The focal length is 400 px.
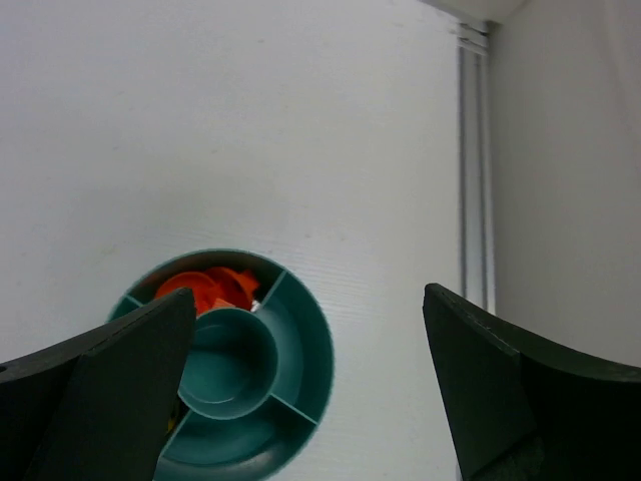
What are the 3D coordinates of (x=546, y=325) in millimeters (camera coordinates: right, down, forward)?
(236, 86, 414)

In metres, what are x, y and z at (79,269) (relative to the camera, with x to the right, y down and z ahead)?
(-0.198, 0.021, 0.319)

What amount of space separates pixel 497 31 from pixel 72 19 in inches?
22.38

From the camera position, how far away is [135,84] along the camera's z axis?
37.8 cm

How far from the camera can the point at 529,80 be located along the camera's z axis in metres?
0.518

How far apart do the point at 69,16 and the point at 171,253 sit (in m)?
0.254

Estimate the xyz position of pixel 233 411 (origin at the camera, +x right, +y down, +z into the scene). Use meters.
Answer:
(-0.052, 0.098, 0.230)

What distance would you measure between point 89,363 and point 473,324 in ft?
0.295

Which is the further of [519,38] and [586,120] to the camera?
[519,38]

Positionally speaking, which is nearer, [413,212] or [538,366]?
[538,366]

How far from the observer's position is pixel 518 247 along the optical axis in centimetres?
46.9

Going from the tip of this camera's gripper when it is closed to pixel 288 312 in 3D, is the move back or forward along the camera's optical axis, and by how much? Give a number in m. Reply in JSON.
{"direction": "forward", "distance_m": 0.166}

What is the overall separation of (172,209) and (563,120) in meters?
0.439

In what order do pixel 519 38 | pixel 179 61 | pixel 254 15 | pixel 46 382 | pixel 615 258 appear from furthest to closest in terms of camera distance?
pixel 519 38 > pixel 254 15 > pixel 179 61 > pixel 615 258 > pixel 46 382

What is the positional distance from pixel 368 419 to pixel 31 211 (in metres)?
0.338

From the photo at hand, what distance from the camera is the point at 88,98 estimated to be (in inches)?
14.15

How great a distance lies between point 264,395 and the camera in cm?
22.7

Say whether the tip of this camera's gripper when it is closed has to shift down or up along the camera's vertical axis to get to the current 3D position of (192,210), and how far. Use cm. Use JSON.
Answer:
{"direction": "up", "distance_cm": 4.9}

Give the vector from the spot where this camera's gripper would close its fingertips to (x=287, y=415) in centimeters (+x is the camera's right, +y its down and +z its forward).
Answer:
(-1.8, 9.8, 12.1)

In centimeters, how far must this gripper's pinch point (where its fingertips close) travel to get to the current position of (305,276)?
23.1

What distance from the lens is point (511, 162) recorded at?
0.511 m

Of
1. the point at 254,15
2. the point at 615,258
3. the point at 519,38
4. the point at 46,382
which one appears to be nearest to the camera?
the point at 46,382

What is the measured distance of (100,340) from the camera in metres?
0.093

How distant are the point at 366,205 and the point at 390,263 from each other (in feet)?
0.216

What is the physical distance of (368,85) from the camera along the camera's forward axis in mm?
473

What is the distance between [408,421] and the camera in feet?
1.221

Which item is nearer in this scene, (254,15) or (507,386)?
(507,386)
